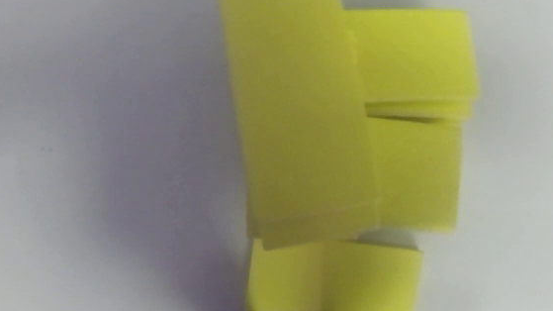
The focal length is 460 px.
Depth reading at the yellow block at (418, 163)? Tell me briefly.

The yellow block at (418, 163) appears at a camera distance of 9 centimetres.

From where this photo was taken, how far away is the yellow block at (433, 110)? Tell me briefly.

The depth of the yellow block at (433, 110) is 9 centimetres.

